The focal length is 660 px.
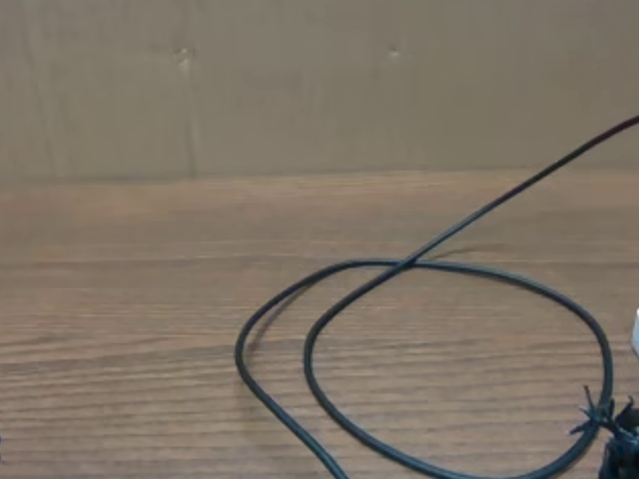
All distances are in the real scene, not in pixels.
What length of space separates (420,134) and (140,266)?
284 millimetres

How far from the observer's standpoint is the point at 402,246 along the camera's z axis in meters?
0.509

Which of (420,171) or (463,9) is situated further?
(420,171)

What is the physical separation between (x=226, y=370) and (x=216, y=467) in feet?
0.238

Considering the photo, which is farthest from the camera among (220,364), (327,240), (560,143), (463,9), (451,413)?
(560,143)

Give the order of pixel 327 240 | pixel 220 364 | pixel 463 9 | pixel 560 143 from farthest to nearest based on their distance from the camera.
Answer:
pixel 560 143 > pixel 463 9 > pixel 327 240 > pixel 220 364

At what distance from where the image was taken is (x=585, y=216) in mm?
537

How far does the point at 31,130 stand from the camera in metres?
0.637

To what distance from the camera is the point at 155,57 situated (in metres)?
0.595

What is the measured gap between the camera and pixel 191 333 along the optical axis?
1.397 ft

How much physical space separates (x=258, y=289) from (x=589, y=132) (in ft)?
1.137

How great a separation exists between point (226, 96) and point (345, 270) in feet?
0.751

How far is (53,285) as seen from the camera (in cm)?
48.4

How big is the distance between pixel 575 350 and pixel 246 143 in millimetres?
357

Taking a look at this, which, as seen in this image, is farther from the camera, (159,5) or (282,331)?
(159,5)

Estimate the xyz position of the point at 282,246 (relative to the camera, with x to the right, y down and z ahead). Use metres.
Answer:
(-0.029, 0.005, 0.518)

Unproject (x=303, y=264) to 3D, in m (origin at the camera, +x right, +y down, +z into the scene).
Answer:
(-0.013, 0.018, 0.492)

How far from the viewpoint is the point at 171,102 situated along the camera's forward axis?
614 millimetres

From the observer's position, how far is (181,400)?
1.220ft

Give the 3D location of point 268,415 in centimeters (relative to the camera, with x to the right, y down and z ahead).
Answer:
(-2.8, 9.4, 36.0)

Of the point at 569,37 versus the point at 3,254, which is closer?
the point at 3,254

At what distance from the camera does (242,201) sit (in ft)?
1.945

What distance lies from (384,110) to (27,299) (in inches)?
13.55
